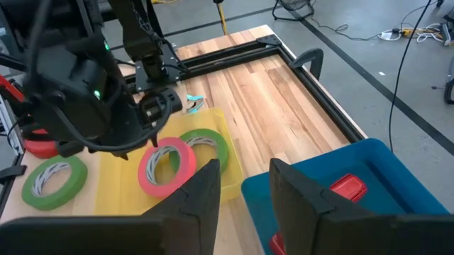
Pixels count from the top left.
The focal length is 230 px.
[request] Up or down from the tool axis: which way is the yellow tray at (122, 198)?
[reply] down
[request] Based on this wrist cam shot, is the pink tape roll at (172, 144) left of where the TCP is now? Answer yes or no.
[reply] Yes
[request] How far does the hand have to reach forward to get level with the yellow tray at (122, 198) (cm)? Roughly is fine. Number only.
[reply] 28
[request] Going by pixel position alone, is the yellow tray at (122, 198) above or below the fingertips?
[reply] Below
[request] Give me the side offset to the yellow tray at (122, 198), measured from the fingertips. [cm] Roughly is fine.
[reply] 21 left
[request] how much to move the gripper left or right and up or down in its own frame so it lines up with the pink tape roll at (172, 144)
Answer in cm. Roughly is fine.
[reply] 11 left, 13 down
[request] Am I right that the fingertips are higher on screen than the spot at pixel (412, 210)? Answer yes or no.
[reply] Yes
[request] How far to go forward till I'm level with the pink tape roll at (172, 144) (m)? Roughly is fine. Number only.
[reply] 0.32
